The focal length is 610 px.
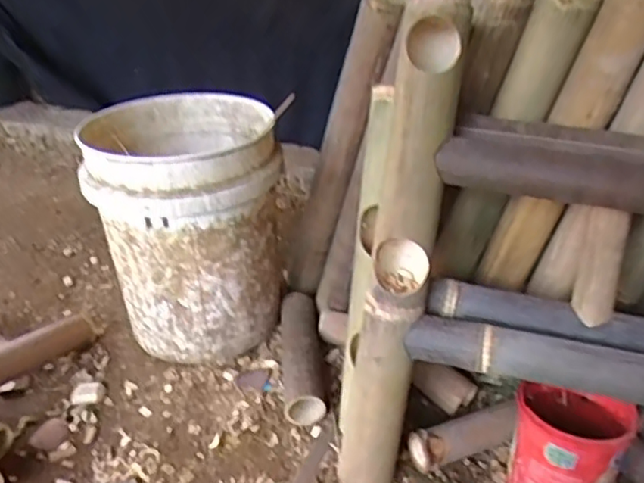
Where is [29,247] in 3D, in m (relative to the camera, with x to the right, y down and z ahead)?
(-0.637, 0.012, 1.362)

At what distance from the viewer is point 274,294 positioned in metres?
1.04

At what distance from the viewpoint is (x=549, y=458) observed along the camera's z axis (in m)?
0.72

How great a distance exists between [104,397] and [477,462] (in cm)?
57.2

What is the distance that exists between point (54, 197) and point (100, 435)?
0.80m

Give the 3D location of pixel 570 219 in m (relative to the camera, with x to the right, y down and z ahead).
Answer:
(0.342, -0.030, 0.817)

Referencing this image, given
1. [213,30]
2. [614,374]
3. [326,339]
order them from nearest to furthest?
[614,374]
[326,339]
[213,30]

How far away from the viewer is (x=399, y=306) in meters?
0.75

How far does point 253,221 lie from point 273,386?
262 mm

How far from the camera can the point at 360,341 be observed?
803 mm

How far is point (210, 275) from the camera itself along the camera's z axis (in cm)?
93.3

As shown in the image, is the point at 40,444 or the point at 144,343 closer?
the point at 40,444

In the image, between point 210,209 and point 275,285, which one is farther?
point 275,285

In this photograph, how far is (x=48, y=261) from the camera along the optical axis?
4.300ft

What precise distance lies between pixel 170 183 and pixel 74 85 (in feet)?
4.23

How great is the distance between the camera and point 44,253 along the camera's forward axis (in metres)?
1.34

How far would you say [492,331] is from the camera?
2.401 ft

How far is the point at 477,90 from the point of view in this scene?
31.19 inches

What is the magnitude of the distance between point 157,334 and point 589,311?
0.66 meters

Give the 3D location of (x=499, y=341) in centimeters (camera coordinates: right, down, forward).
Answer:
(21.6, 12.3, 73.1)

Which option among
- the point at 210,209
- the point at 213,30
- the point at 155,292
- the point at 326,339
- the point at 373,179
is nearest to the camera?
the point at 373,179

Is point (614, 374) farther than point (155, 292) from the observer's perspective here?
No

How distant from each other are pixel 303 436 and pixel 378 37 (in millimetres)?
588
